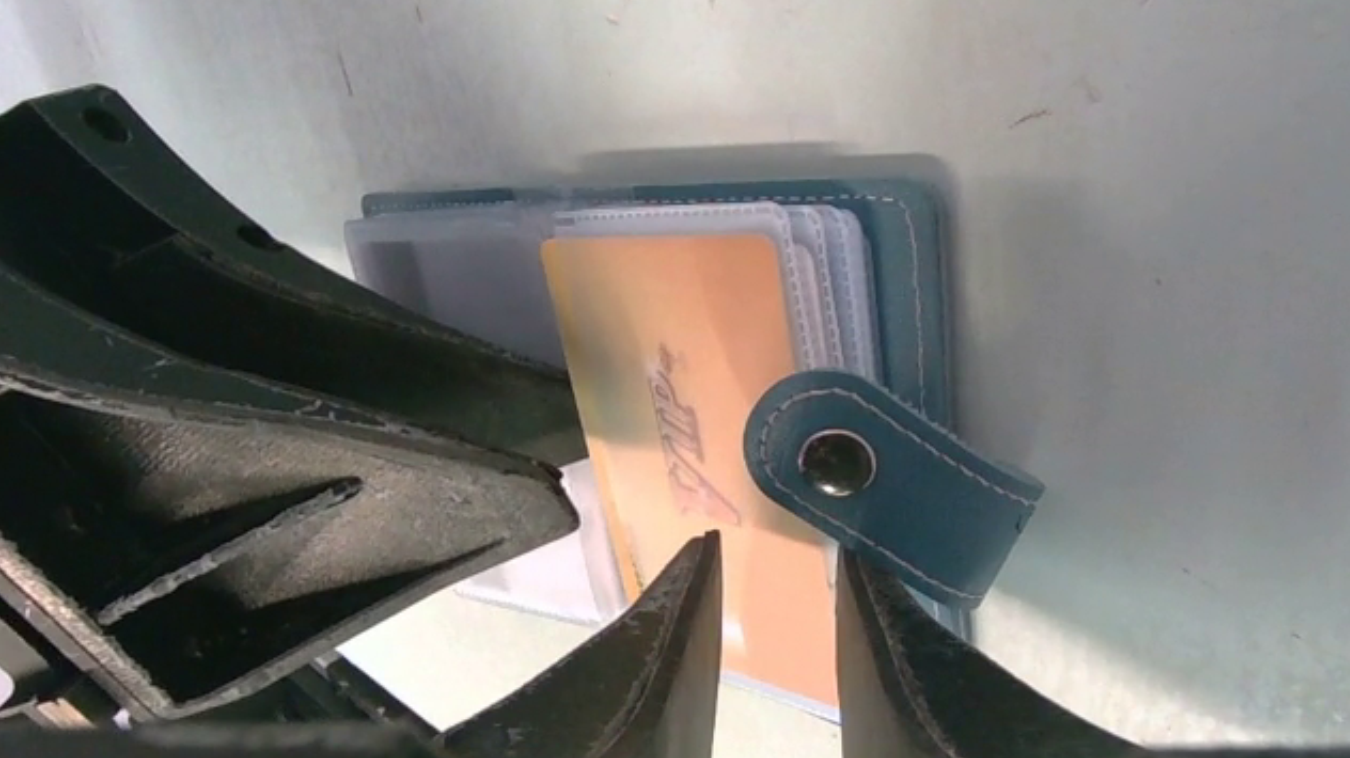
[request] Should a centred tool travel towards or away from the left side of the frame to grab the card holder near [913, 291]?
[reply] away from
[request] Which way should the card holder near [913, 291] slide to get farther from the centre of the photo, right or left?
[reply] right
